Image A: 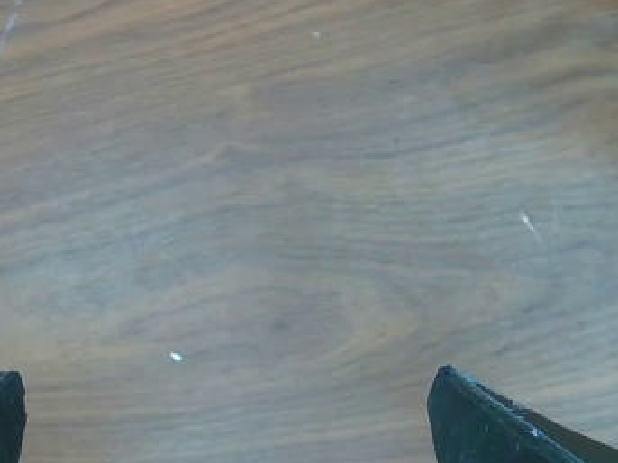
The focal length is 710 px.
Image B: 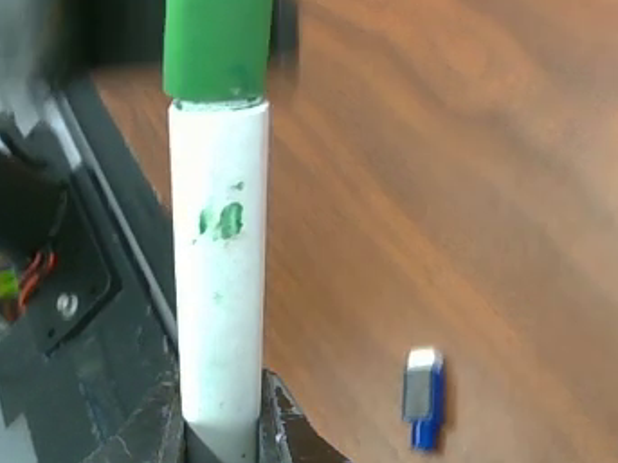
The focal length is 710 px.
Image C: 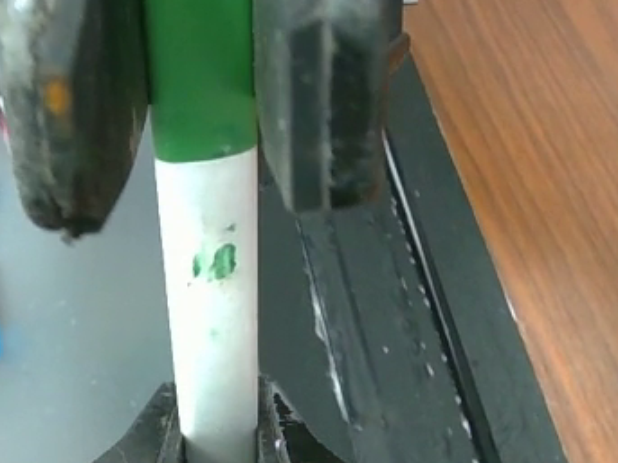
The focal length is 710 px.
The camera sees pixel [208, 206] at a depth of 9.4 cm.
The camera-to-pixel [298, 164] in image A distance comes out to 32.4 cm.
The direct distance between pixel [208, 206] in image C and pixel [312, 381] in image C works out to 31.6 cm.
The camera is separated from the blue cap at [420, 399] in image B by 27.9 cm.
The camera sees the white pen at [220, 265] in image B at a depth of 10.1 cm.
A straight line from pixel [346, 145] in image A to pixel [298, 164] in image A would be 2.3 cm long.
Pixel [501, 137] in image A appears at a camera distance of 30.7 cm.
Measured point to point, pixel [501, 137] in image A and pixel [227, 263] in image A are 12.9 cm apart.
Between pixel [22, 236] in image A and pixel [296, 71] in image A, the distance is 16.0 cm.
